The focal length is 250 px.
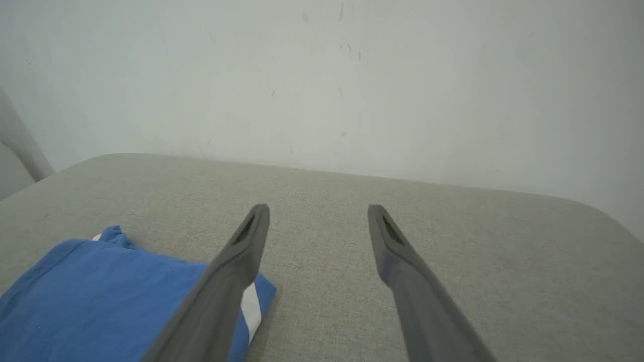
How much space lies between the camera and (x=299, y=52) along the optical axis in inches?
18.17

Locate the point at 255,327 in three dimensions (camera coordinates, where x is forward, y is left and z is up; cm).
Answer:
(20.3, 5.5, -10.6)

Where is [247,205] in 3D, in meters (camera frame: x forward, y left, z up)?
(0.358, 0.108, -0.008)

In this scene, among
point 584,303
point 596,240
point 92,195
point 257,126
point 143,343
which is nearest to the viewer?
point 143,343

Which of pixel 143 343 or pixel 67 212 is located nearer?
pixel 143 343

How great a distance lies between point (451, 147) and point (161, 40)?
25.39 inches

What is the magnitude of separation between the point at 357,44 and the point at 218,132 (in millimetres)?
379

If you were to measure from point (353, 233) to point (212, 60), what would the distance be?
476mm

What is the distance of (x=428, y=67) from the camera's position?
415 mm

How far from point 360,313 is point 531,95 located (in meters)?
0.446

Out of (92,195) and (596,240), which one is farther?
(92,195)

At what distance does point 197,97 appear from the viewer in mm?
572

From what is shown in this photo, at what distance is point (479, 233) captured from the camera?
1.039 ft

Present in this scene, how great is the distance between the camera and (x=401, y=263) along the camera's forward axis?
8.1 centimetres

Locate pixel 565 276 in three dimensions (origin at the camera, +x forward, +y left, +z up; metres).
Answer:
(0.258, -0.263, -0.084)

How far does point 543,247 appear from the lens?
11.70 inches

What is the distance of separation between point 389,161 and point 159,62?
56.2cm

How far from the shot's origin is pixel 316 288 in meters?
0.240

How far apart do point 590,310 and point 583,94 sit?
0.346 metres

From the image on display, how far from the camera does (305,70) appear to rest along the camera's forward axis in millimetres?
474

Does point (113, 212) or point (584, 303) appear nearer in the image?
point (584, 303)

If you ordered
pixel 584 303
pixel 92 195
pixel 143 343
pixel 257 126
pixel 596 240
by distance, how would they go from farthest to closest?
1. pixel 257 126
2. pixel 92 195
3. pixel 596 240
4. pixel 584 303
5. pixel 143 343

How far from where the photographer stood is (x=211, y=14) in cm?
46.7
